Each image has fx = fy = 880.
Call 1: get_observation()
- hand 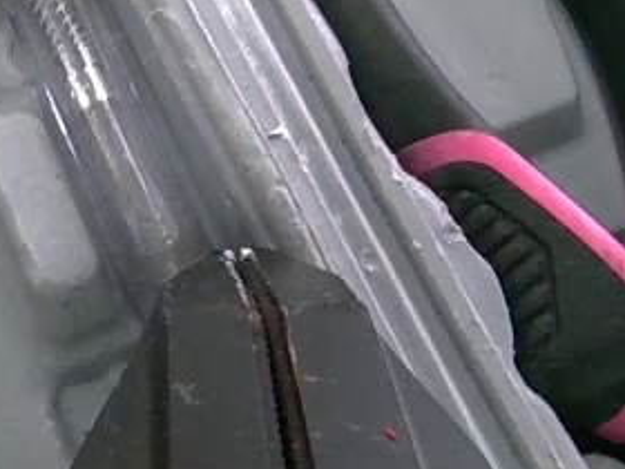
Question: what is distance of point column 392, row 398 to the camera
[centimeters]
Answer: 7.1 cm

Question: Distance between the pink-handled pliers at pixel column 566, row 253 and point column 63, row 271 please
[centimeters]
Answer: 6.1 cm

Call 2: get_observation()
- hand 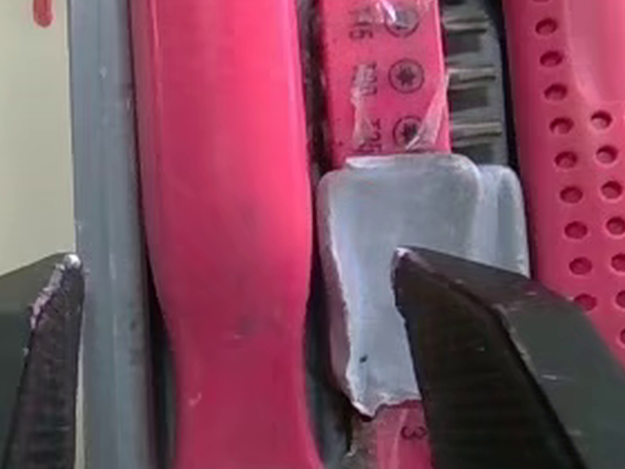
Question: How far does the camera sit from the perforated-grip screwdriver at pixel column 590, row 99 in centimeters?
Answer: 11.9 cm

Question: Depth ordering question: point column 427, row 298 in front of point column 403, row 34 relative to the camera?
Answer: yes

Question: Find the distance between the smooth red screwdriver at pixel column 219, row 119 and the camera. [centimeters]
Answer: 11.0 cm

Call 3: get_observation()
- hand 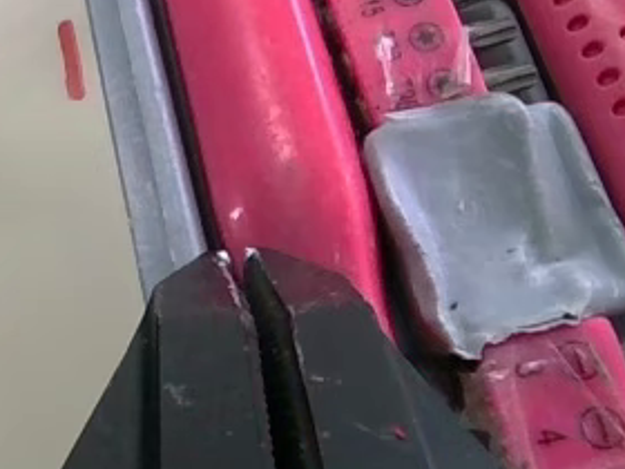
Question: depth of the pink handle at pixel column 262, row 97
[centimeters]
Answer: 11.6 cm

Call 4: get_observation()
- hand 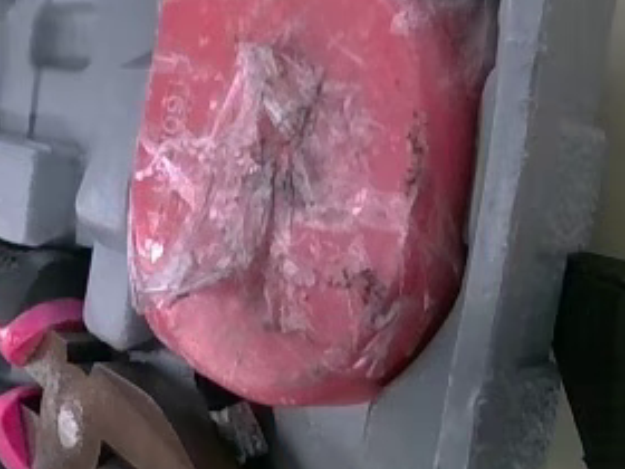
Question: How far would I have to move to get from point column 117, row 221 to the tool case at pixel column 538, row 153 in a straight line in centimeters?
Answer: 8.2 cm

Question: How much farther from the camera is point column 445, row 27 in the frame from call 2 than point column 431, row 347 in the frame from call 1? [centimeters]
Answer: 2.2 cm

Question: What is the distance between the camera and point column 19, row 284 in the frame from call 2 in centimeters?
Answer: 8.1 cm

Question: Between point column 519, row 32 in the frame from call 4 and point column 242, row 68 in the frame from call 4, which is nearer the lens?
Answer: point column 519, row 32 in the frame from call 4

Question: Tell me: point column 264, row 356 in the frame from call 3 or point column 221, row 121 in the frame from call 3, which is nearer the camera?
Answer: point column 264, row 356 in the frame from call 3

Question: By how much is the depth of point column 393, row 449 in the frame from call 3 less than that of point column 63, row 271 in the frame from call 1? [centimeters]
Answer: 3.9 cm

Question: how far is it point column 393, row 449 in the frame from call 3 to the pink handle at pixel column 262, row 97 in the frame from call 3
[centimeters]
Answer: 6.3 cm

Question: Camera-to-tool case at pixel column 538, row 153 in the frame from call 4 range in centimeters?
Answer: 8.7 cm

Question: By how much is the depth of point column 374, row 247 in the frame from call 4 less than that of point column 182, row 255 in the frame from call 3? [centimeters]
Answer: 2.0 cm

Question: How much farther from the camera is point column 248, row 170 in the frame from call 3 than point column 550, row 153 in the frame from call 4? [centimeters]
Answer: 2.6 cm

